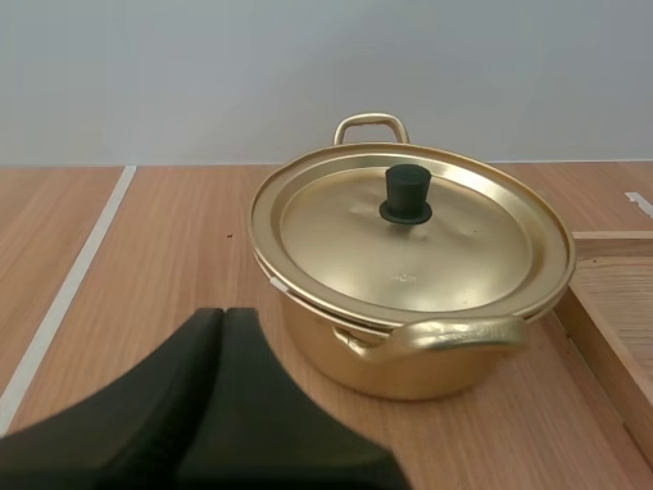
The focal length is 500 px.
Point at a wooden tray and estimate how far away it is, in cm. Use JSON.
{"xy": [620, 313], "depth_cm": 29.6}
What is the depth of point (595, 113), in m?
0.450
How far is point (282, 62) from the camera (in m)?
0.427
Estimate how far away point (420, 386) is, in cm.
24.0
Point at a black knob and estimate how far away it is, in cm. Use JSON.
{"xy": [406, 205], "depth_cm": 25.9}
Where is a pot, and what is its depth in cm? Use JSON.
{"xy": [415, 259], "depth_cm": 24.0}
